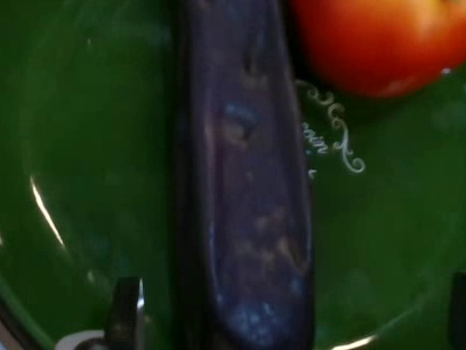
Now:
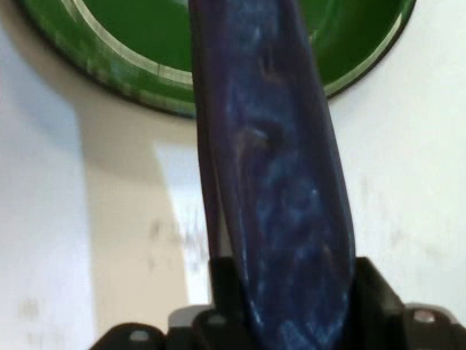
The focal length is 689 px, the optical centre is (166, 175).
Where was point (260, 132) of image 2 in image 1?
moved
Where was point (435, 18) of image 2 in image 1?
out of view
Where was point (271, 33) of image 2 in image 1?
moved
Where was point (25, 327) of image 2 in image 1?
out of view
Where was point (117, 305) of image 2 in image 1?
out of view
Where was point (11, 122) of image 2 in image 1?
out of view
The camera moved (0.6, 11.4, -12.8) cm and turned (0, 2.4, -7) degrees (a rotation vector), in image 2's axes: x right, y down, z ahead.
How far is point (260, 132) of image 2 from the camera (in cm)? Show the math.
Same point in image 1: it moved, so can't triangulate
Depth by eye ≈ 17.0 cm
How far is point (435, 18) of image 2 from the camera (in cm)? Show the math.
Same point in image 1: out of view, so can't triangulate
Depth by eye ≈ 40.1 cm
